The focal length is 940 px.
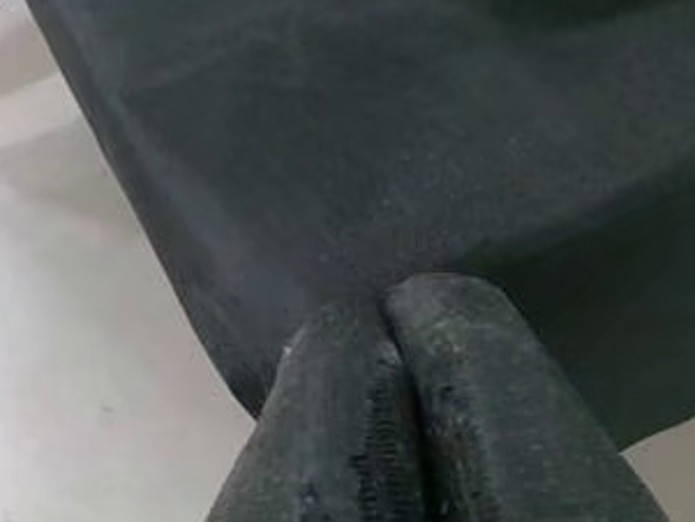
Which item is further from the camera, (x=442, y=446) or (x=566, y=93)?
(x=566, y=93)

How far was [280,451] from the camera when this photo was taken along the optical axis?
69 millimetres

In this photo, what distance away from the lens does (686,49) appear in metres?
0.202

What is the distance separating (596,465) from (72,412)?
32.17 inches

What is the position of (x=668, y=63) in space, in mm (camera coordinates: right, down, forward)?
(70, -43, 200)

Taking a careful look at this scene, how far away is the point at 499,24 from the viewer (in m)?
0.201

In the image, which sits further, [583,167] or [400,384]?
[583,167]

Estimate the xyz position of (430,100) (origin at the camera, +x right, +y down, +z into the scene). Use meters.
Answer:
(0.017, -0.033, 0.189)

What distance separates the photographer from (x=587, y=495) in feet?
0.202

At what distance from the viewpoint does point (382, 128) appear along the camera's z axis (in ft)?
0.606

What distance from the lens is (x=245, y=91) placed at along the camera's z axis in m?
0.190

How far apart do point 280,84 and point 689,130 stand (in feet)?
0.278

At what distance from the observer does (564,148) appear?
185 millimetres

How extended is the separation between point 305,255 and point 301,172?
0.019 m

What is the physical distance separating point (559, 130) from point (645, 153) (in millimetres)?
18

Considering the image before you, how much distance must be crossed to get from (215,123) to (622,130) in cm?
8.3

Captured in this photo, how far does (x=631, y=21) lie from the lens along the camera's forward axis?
0.672 feet

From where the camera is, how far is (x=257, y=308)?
0.164 metres

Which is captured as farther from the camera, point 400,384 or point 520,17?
point 520,17

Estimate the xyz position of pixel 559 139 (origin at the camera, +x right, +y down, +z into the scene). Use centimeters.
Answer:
(4.3, -2.4, 18.6)
